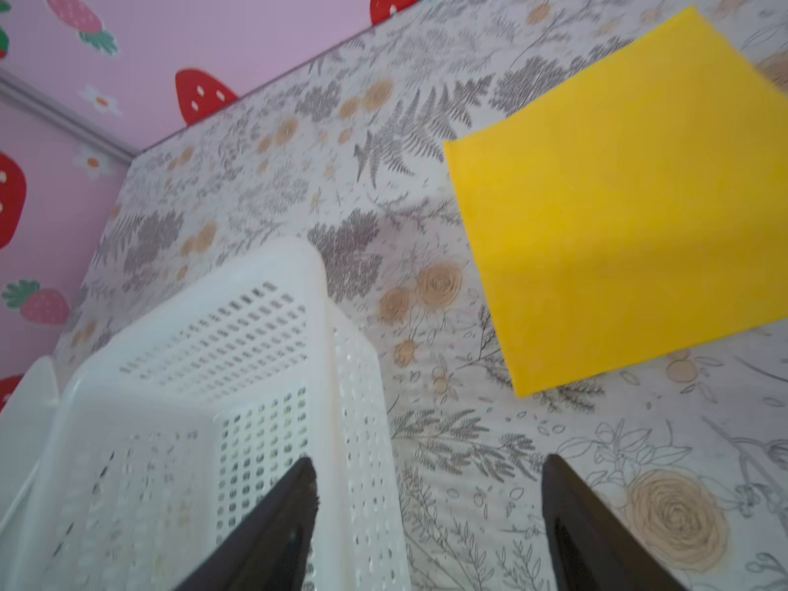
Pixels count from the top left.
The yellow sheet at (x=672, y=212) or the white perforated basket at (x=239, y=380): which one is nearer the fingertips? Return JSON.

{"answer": "yellow sheet"}

